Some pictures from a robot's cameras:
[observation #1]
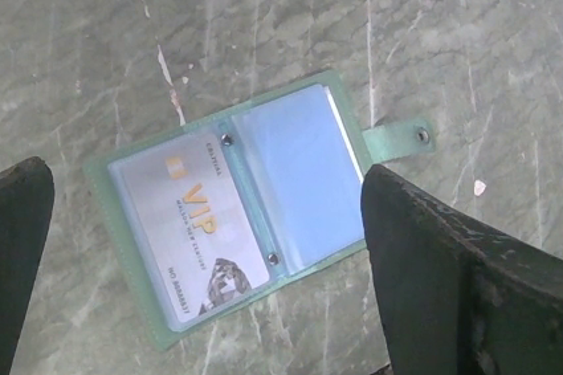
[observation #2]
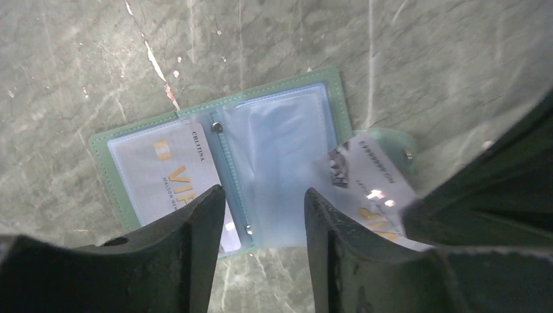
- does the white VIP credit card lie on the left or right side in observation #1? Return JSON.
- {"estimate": "left"}
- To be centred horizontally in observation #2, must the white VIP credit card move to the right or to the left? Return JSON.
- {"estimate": "right"}
